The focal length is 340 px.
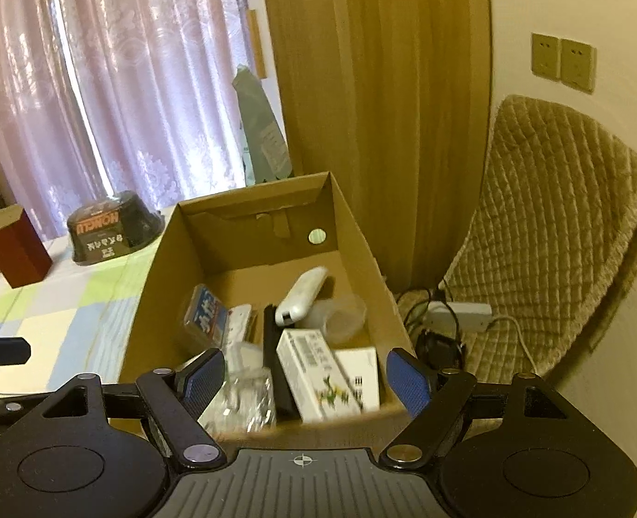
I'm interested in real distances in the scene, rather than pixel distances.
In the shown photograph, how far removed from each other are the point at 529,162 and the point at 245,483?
710mm

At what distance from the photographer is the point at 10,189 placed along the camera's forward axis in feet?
4.020

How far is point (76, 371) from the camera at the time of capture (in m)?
0.373

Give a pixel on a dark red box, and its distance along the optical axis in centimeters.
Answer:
(16, 251), 49.4 centimeters

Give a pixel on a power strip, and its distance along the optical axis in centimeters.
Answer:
(459, 314), 73.0 centimeters

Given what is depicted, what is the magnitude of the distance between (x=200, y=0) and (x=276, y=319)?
136.3cm

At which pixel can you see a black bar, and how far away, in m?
(273,348), 0.339 m

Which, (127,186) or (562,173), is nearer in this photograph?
(562,173)

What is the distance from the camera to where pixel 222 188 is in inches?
61.61

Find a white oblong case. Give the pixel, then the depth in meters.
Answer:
[302,297], 0.383 meters

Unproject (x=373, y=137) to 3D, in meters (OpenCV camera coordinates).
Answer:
(0.122, -0.266, 0.719)

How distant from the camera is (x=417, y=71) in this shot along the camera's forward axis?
0.644 m

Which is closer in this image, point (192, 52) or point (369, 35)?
point (369, 35)

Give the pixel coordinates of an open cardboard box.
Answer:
(364, 246)

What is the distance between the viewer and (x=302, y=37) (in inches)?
22.34

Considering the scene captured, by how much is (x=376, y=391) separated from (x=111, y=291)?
1.476ft

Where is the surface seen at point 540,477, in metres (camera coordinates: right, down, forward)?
(0.040, 0.038, 0.043)

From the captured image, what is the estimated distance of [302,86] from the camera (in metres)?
0.628

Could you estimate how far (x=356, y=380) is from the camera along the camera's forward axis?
31.3 centimetres

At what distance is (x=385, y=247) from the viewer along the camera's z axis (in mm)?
913

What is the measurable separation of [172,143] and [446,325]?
1342 mm

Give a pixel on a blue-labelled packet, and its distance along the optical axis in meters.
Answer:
(206, 323), 0.360 meters

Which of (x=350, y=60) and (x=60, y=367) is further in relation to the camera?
(x=350, y=60)
